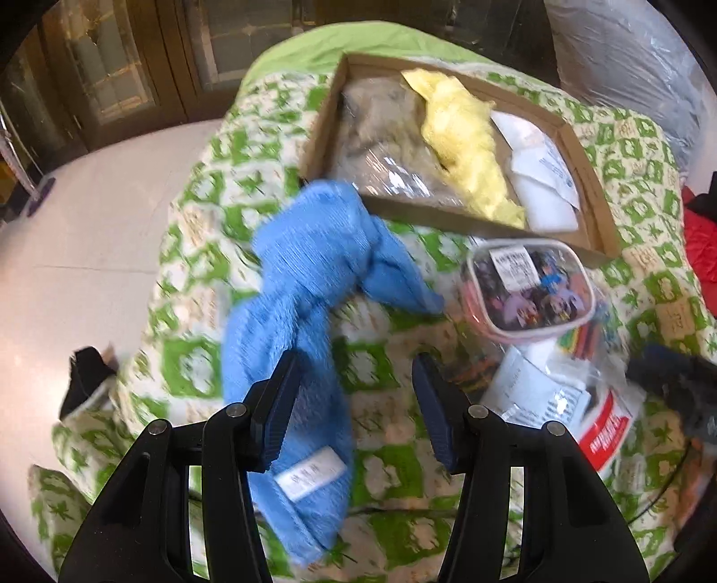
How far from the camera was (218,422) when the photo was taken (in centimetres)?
6.8

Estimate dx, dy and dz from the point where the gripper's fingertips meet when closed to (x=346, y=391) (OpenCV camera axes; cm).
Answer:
(-0.5, 2.0, 1.8)

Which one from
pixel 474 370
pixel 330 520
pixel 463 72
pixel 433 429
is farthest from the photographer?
pixel 463 72

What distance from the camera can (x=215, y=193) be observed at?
18.6cm

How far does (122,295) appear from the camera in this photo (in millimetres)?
598

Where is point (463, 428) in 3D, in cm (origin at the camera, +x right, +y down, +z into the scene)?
(3.2, 4.0, 7.1)

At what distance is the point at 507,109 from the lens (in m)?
0.244

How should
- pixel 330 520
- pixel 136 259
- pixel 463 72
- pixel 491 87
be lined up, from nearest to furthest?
pixel 330 520 < pixel 491 87 < pixel 463 72 < pixel 136 259

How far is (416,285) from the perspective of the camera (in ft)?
0.532

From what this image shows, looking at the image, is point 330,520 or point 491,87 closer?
point 330,520

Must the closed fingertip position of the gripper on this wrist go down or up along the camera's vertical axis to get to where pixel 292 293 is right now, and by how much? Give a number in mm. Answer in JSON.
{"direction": "up", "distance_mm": 35}

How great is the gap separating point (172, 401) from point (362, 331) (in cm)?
12.3

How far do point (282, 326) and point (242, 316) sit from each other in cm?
2.3

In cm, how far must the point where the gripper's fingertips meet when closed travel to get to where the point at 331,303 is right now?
3.3

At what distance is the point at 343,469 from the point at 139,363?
0.458 ft

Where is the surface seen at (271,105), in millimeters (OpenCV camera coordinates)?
(-92, -206, 243)

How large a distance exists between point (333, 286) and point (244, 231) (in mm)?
87

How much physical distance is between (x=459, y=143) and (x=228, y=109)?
1.187 meters

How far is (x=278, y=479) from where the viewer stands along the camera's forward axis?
11.4 centimetres

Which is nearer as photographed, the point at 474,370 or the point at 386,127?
the point at 474,370

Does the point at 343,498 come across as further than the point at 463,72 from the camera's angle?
No

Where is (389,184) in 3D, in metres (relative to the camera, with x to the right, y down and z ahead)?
(0.022, -0.069, 0.167)

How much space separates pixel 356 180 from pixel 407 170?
0.035 m

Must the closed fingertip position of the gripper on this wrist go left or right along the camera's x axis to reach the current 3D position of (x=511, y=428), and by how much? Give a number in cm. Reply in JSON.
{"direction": "right", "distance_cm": 4.9}

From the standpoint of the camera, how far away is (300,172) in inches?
6.11

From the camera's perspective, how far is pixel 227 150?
21.5 cm

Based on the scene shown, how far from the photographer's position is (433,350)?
0.543ft
